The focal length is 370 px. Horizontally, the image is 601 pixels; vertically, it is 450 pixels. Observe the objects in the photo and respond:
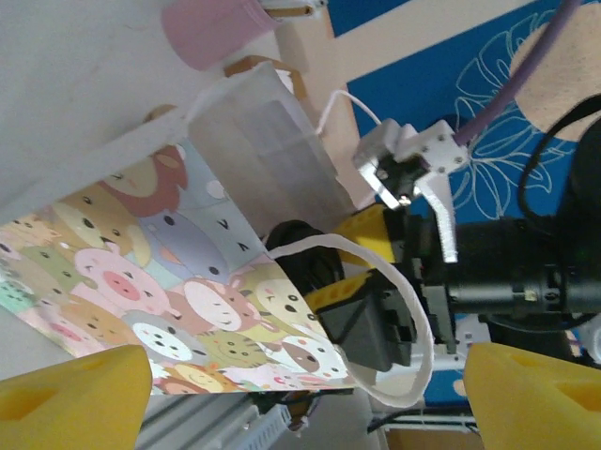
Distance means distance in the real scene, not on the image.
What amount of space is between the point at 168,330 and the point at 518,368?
0.734ft

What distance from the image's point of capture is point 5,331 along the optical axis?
0.300m

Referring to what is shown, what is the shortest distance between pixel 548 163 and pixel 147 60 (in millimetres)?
690

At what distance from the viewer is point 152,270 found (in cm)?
20.6

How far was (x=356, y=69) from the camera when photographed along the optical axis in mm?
855

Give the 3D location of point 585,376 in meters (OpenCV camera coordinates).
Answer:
(0.055, 0.029, 0.071)

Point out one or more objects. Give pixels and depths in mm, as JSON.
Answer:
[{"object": "bag", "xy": [189, 282], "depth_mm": 205}]

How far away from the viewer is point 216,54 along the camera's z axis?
1.876 feet

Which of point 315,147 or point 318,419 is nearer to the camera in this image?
point 315,147

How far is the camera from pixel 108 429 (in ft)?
0.249

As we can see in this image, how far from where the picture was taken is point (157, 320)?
24.2 cm

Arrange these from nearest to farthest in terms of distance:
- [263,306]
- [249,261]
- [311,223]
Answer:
[249,261]
[263,306]
[311,223]

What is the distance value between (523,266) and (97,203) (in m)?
0.222

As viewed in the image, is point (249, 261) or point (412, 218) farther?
point (412, 218)

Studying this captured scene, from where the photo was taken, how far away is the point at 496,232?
0.211 m

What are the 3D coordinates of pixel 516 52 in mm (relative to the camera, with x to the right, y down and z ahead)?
(417, -335, 708)

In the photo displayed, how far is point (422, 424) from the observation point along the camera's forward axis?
2.672ft
